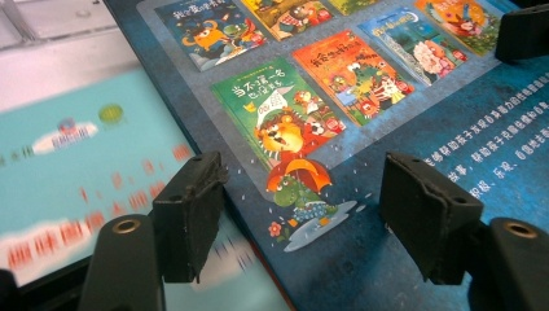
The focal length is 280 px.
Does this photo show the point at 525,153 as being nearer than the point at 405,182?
No

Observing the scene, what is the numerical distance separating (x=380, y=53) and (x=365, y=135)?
6.4 cm

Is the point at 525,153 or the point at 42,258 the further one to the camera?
the point at 525,153

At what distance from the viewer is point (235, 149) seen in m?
0.106

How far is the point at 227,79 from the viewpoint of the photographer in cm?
12.9

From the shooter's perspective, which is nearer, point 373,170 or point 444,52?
point 373,170

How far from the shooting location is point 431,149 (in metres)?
0.117

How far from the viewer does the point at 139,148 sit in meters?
0.124

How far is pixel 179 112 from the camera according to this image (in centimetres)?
11.4

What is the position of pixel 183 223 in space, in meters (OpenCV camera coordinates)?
(-0.022, 0.016, 0.066)

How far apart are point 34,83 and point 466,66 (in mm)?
247

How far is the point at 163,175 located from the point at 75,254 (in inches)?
1.58

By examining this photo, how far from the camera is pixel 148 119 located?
121 millimetres

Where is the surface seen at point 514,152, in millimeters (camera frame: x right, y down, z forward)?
(104, -2, 121)

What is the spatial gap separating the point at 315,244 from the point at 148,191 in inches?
2.59

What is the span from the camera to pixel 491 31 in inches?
6.81

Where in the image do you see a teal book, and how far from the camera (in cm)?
[71, 175], 11.3 cm

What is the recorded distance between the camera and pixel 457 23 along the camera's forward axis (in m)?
0.174
